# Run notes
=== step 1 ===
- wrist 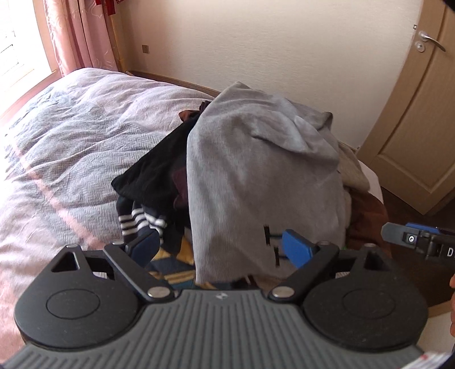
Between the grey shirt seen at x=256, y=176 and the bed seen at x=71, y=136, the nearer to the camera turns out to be the grey shirt.
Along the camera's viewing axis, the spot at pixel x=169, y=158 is 0.36 m out.
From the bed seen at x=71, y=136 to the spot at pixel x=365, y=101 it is 1.41 m.
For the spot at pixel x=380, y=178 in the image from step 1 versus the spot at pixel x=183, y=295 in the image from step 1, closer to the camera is the spot at pixel x=183, y=295 in the image from step 1.
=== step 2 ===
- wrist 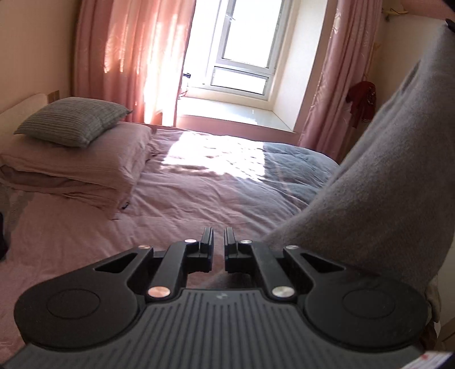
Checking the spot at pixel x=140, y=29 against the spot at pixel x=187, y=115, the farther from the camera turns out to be the spot at pixel x=187, y=115.
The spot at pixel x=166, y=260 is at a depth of 0.08 m.
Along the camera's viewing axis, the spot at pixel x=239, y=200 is 0.84 m out.
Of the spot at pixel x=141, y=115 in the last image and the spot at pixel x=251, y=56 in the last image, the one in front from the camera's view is the spot at pixel x=141, y=115 in the last image.
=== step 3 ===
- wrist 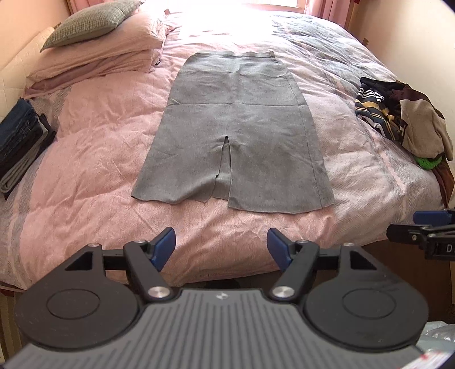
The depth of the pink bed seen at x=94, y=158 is 0.50 m.
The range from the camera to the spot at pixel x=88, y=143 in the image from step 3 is 0.54 m.
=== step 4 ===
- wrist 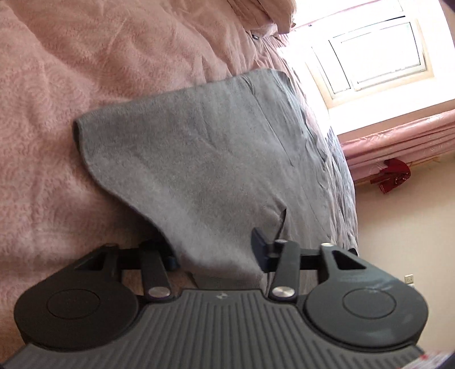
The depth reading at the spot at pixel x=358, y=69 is 1.84 m.
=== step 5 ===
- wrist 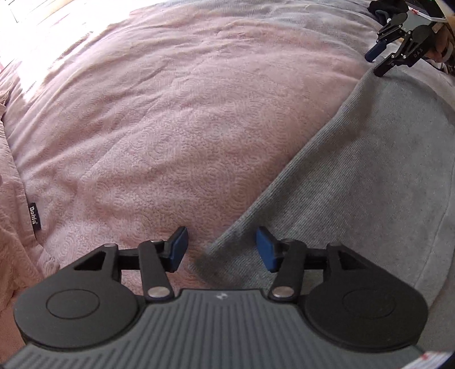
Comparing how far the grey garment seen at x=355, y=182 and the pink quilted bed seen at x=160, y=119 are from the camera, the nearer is the grey garment.
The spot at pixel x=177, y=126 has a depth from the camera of 0.19 m.
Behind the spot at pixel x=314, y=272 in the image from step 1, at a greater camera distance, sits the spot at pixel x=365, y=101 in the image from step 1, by 0.91 m.
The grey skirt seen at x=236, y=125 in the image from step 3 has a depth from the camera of 0.55 m.
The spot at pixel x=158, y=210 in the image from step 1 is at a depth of 0.31 m.
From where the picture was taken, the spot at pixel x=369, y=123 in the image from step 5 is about 0.19 m away.
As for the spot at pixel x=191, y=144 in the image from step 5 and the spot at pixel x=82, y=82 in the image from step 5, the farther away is the spot at pixel x=82, y=82 in the image from step 5.
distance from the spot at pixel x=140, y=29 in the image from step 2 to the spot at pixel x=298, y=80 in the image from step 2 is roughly 1.57 m
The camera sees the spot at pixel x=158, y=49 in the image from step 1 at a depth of 1.50 m.
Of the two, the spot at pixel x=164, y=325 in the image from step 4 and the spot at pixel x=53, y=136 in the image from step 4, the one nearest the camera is the spot at pixel x=164, y=325 in the image from step 4.
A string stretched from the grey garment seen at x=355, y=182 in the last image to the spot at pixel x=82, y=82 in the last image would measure 0.36 m.
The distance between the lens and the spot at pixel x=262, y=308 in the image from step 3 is 0.05 m.
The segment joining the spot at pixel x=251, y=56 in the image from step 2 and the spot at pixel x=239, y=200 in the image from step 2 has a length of 1.94 m.
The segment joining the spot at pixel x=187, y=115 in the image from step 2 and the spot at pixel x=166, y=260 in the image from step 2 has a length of 1.87 m.
